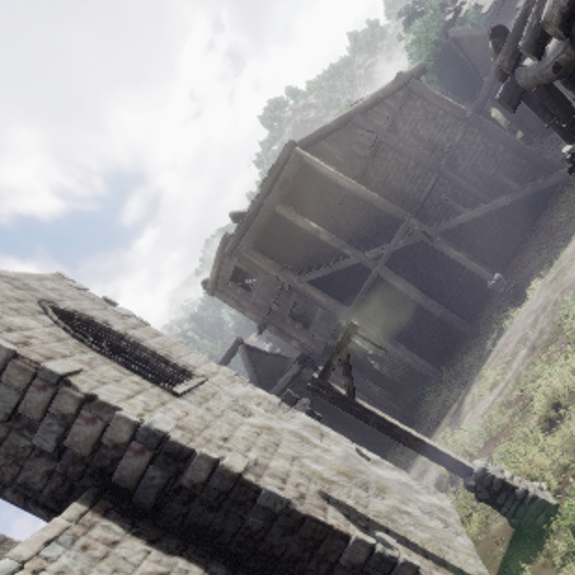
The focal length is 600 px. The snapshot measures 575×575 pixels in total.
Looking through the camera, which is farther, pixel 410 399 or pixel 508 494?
pixel 410 399

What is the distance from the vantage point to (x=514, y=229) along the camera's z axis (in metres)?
25.7

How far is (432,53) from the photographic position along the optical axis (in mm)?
34049

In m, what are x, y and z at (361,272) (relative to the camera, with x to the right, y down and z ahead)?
(3.49, -0.61, 27.15)

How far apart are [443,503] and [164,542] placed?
761 centimetres

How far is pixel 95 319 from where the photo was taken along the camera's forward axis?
44.7ft

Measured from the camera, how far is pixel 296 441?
1258cm

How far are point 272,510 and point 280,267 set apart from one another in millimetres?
16961

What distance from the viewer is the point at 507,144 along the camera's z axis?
25601 mm

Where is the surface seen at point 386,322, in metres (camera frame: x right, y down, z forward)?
(4.60, 1.64, 27.01)

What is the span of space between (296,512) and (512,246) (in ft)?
65.5

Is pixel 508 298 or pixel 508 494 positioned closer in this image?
pixel 508 494

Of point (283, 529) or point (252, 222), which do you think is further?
point (252, 222)

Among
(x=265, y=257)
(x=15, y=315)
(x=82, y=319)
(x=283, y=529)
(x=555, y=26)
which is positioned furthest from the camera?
(x=265, y=257)

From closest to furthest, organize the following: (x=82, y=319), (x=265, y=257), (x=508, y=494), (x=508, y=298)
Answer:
1. (x=508, y=494)
2. (x=82, y=319)
3. (x=508, y=298)
4. (x=265, y=257)

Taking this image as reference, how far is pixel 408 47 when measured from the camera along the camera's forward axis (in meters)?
35.9

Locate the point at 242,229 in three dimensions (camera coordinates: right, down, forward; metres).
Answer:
(-1.56, -2.18, 25.63)

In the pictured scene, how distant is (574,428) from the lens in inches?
451

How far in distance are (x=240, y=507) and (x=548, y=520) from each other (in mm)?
5724

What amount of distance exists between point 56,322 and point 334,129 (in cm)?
1780

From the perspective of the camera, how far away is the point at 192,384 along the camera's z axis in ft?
41.5

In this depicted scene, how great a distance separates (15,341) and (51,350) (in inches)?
21.6

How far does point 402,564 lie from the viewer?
9.01 m
